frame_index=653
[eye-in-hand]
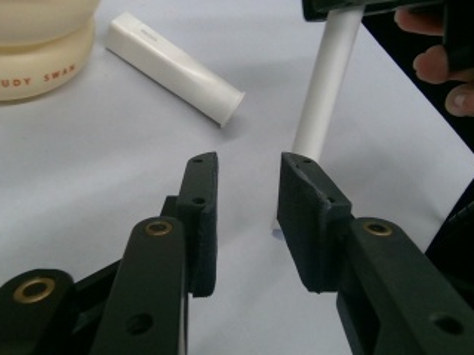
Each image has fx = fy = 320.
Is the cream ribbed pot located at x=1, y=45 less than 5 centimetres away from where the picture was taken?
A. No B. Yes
A.

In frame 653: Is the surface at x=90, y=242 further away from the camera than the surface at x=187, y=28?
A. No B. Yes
A.

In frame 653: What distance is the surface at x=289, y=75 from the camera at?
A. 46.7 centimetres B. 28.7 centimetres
B.

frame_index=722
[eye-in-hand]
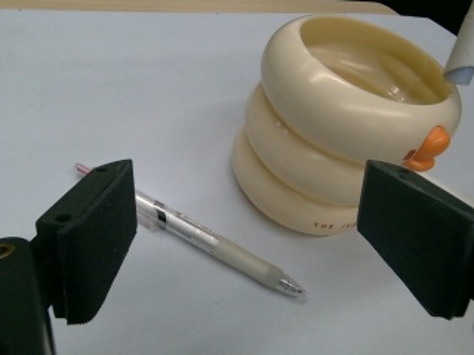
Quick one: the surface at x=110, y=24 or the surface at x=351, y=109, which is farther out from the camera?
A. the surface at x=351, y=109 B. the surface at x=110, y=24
B.

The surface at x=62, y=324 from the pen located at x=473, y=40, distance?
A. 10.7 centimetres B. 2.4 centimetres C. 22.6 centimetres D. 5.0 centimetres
C.

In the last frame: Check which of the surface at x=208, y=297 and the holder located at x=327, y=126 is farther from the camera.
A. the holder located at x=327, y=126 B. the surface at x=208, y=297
B.

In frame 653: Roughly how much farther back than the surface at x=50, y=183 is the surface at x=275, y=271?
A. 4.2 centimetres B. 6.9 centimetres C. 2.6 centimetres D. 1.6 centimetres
A.

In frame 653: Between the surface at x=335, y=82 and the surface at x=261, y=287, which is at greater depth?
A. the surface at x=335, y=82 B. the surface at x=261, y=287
B.

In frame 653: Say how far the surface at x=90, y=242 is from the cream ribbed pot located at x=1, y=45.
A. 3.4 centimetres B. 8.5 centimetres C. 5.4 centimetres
B.

